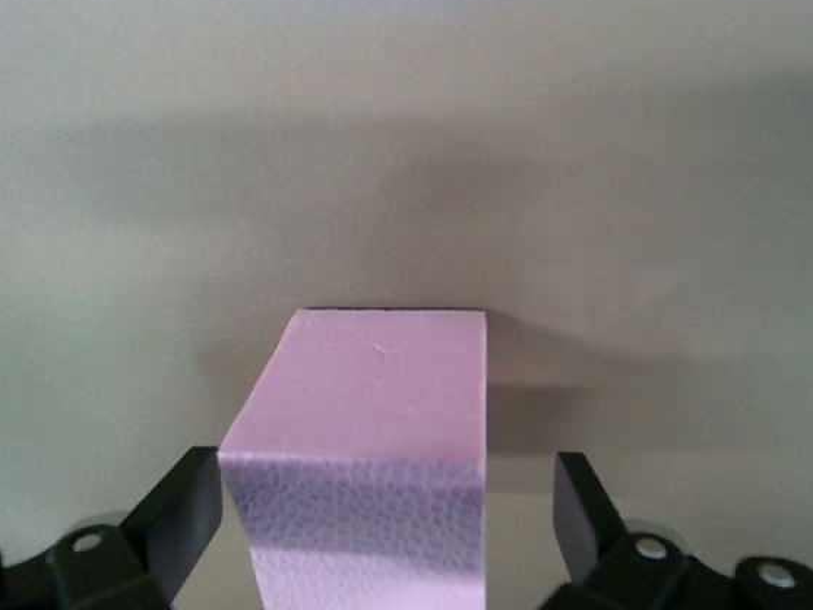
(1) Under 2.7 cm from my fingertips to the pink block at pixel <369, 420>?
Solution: No
